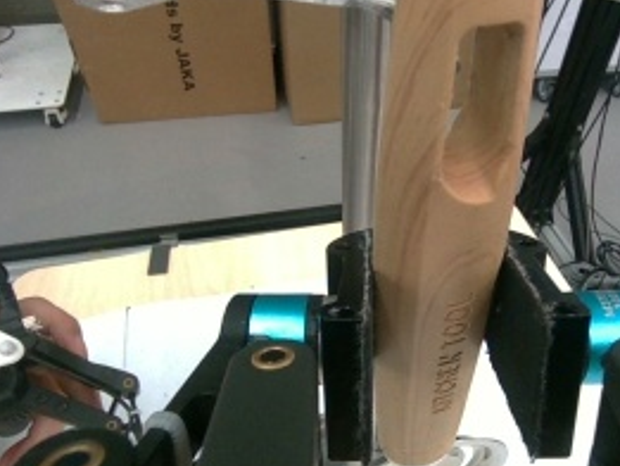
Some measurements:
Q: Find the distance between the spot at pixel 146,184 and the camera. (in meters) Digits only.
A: 1.695
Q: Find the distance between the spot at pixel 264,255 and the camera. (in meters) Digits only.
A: 0.603
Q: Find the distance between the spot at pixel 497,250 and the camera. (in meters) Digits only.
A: 0.083
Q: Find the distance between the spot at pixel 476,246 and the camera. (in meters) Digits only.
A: 0.080
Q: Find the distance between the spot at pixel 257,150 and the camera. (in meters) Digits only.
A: 1.800
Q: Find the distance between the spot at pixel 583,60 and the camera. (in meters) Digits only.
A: 1.141
